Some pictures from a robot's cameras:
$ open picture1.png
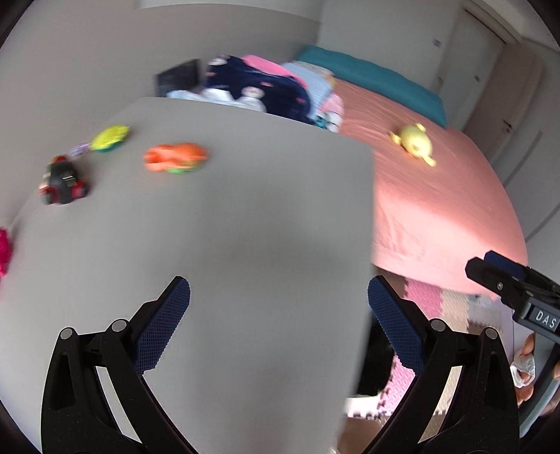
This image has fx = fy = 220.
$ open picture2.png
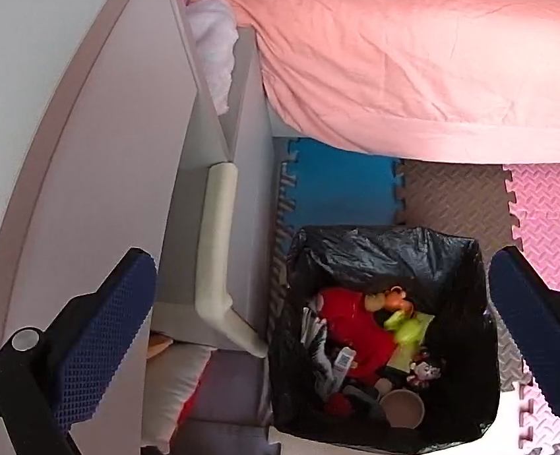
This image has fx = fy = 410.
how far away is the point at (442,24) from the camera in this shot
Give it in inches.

23.3

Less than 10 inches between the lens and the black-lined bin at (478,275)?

Nope

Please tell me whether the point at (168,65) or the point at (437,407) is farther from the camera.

point at (437,407)

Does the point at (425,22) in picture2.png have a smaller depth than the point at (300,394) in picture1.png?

Nope

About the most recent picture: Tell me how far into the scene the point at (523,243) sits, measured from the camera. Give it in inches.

33.3

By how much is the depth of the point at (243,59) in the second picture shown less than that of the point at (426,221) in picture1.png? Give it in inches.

4.9

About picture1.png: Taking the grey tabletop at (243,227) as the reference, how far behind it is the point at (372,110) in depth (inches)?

37.5

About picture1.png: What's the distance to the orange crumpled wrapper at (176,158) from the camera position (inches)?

8.3

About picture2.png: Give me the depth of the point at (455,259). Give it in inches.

26.3

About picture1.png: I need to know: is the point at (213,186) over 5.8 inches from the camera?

Yep

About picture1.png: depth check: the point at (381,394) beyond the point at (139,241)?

Yep

